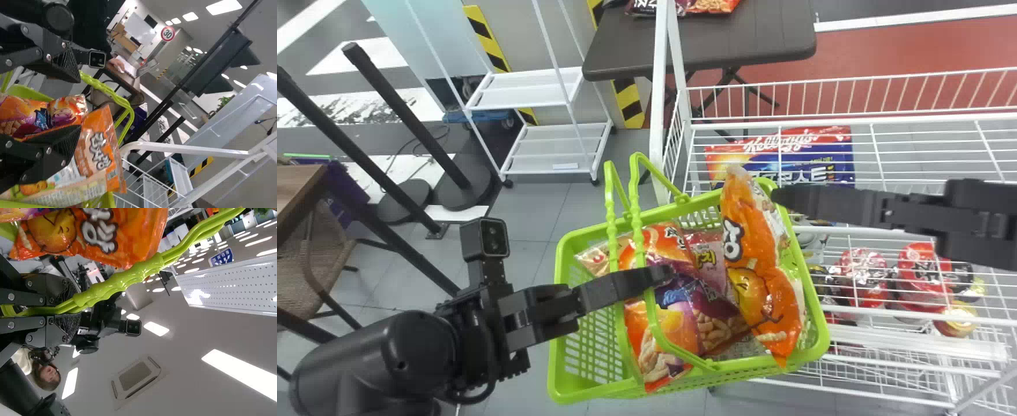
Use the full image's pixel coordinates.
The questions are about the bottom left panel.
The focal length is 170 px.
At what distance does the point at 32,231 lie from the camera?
0.241 meters

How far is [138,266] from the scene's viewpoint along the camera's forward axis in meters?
0.144

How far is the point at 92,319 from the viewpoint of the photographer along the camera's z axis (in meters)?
0.379

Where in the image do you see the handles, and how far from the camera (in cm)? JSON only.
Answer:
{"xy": [143, 270], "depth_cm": 14.5}
